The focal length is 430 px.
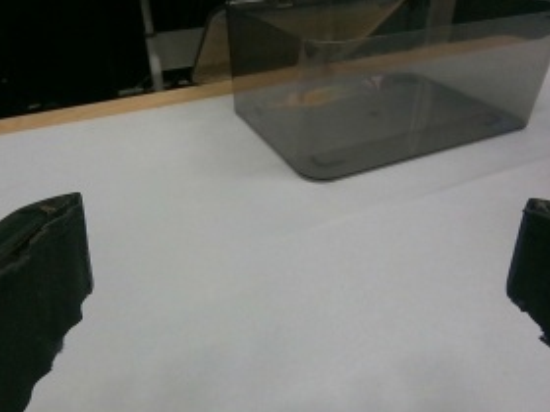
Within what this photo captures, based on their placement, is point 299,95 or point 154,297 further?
point 299,95

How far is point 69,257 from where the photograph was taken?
7.7 centimetres

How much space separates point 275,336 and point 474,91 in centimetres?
24.2

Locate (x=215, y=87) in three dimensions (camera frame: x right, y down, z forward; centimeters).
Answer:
(-6.7, -13.3, 47.1)

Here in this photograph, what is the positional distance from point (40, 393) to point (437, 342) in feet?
0.578

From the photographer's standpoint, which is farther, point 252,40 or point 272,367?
point 252,40

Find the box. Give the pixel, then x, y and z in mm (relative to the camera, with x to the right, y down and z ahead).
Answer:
(393, 79), at (79, -84, 284)

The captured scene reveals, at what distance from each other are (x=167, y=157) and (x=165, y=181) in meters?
0.035

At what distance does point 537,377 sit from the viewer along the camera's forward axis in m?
0.185

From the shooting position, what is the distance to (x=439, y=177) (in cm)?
31.3

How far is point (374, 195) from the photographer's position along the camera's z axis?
0.973 ft

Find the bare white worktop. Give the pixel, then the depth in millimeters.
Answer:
[236,285], 228 millimeters

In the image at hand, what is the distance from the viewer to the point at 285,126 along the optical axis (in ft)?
1.027

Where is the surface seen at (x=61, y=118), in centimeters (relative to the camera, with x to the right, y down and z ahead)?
(-22.8, -9.4, 44.5)

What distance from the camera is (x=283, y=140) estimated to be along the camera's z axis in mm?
322

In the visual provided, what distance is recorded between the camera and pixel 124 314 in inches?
8.37

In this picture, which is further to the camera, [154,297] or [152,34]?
[152,34]

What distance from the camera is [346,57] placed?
259 millimetres

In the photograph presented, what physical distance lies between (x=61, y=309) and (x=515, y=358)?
0.631 feet
